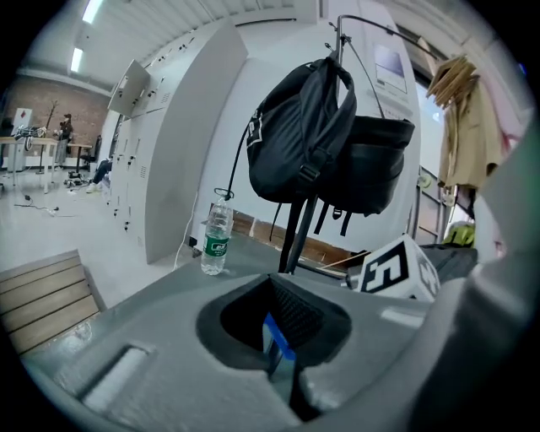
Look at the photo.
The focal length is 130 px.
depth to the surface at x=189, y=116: 59.3 cm
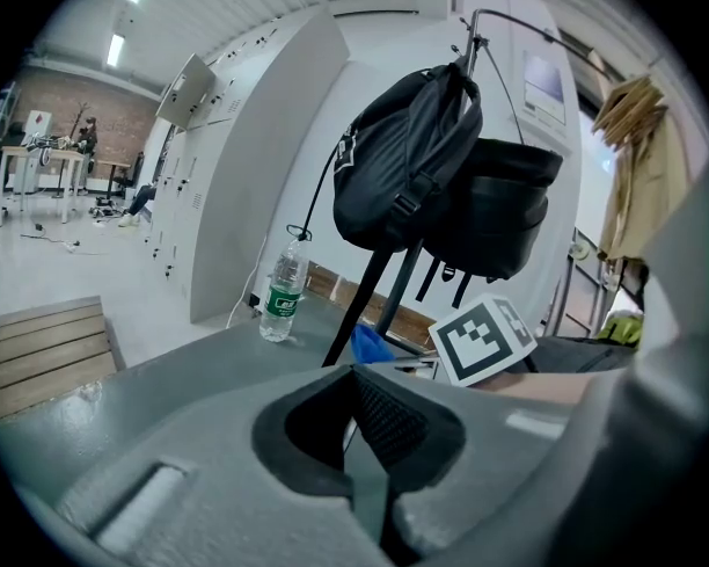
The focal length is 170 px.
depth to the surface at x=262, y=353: 41.2 cm
